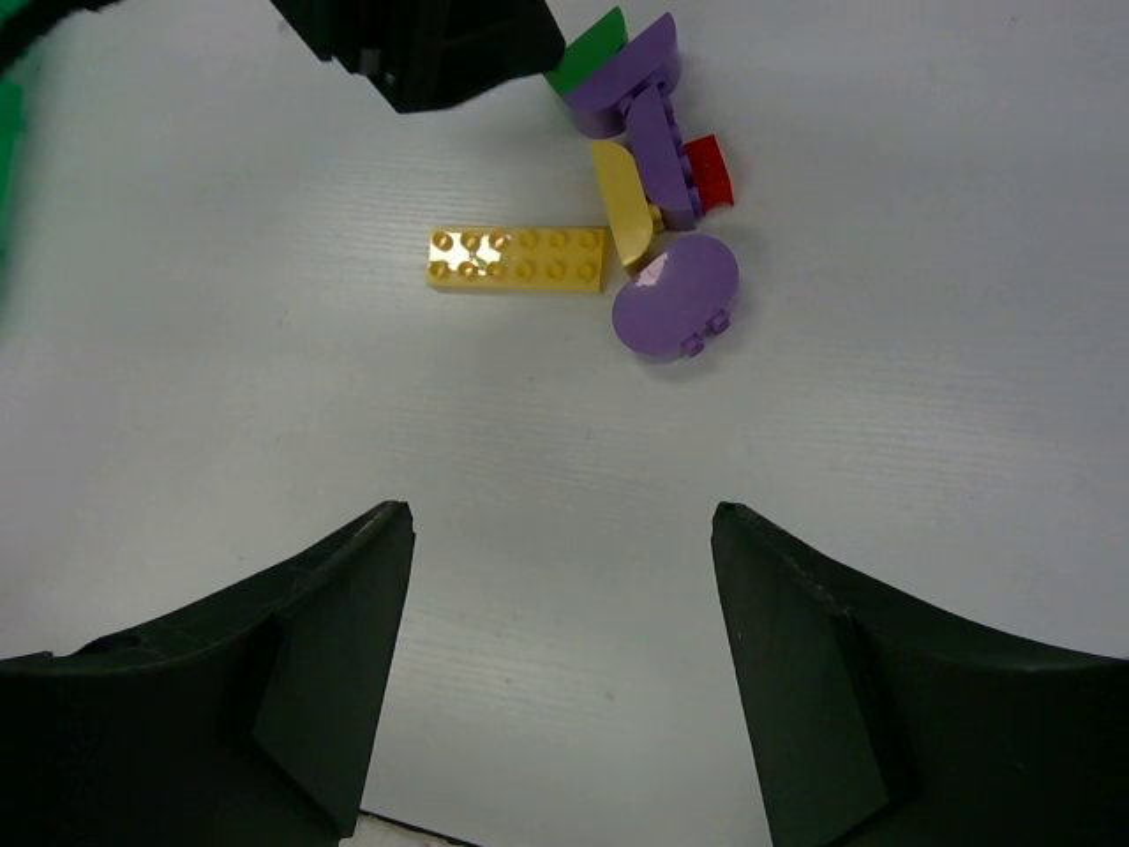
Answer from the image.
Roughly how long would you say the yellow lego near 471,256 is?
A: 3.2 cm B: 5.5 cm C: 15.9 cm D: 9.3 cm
D

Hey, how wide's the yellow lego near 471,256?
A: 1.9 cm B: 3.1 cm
B

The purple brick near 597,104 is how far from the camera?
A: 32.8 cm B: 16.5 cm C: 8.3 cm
A

